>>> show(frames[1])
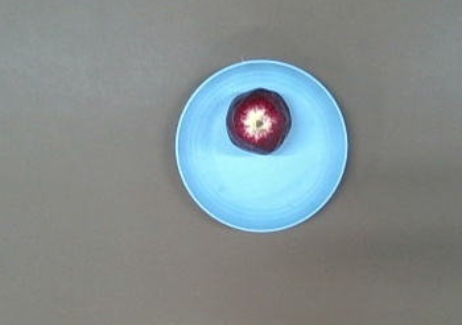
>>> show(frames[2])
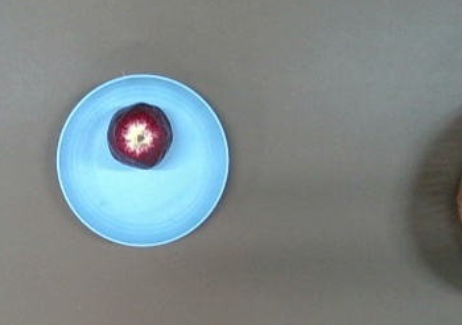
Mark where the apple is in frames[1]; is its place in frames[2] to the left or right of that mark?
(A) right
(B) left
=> B
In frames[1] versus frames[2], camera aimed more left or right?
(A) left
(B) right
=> A
